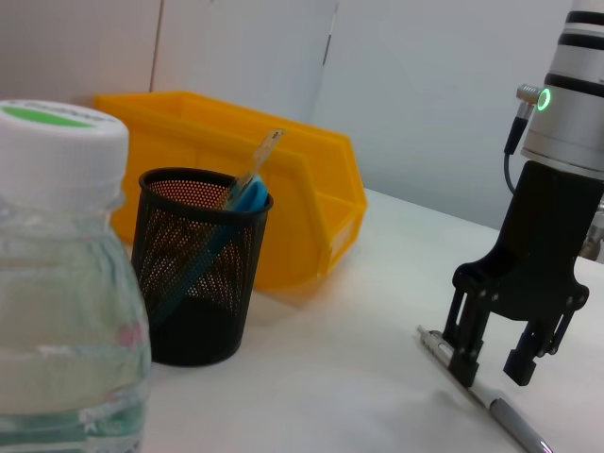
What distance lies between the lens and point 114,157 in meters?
0.131

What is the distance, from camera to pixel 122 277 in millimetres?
148

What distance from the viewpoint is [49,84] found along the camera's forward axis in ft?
1.472

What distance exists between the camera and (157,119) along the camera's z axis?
0.456 meters

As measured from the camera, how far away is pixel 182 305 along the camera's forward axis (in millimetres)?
339

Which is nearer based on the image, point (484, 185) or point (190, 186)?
point (190, 186)

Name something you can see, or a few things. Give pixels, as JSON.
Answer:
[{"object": "thin clear ruler", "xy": [257, 156]}]

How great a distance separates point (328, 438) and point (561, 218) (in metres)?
0.177

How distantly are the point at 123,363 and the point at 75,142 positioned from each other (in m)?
0.059

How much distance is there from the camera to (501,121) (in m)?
0.865

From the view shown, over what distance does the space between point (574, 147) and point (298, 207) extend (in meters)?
0.201

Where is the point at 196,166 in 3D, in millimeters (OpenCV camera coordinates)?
(-79, -50, 459)

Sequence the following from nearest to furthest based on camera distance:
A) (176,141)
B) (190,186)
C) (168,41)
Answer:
1. (190,186)
2. (176,141)
3. (168,41)

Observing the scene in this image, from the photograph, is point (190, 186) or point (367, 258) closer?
point (190, 186)

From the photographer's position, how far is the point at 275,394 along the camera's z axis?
13.80 inches

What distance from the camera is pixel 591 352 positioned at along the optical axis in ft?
1.655

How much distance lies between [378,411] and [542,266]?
5.14 inches

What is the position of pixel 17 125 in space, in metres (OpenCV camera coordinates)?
(-0.057, -0.021, 0.118)
